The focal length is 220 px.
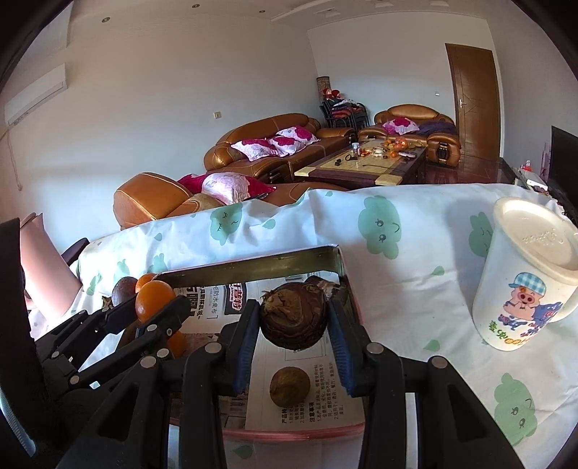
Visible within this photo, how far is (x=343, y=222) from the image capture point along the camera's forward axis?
0.718 feet

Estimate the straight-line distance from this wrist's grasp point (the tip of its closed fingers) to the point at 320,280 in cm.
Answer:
5.4

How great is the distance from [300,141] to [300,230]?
274.9 cm

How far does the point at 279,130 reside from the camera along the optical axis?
276.5cm

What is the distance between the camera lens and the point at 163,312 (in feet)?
0.41

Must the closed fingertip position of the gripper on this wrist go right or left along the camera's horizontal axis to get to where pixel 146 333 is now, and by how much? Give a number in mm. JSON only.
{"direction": "left", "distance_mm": 84}

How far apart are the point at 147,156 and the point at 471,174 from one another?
159.53 inches

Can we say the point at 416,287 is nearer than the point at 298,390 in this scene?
No

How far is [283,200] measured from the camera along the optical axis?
1.35m

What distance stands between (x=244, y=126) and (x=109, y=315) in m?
2.94

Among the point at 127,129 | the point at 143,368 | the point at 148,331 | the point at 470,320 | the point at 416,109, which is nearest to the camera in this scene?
the point at 143,368

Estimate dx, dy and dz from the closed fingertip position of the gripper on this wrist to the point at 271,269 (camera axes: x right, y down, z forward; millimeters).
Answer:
(-20, -16, 87)

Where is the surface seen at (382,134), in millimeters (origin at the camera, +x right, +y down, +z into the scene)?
(1335, -1681, 2758)

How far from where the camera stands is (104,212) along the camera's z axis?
65.23 inches

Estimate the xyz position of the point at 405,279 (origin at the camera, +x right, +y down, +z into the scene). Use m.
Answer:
(0.111, 0.030, 0.195)

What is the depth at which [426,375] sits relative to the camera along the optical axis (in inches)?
2.37

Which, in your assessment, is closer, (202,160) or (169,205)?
(169,205)

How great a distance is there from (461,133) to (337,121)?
7.532ft

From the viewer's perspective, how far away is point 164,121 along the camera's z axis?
1878 mm

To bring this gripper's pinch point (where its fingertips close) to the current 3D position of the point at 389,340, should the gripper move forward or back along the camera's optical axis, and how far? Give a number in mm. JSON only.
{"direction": "forward", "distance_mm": 22}

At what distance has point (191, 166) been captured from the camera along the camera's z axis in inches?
91.23

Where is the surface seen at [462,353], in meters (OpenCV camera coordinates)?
(0.135, 0.082, 0.121)

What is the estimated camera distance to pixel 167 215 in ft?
3.38

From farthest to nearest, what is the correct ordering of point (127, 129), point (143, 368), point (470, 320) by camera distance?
point (127, 129) → point (470, 320) → point (143, 368)

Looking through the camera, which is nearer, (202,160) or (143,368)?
(143,368)

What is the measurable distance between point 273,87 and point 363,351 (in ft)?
12.48

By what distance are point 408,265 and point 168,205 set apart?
1173 millimetres
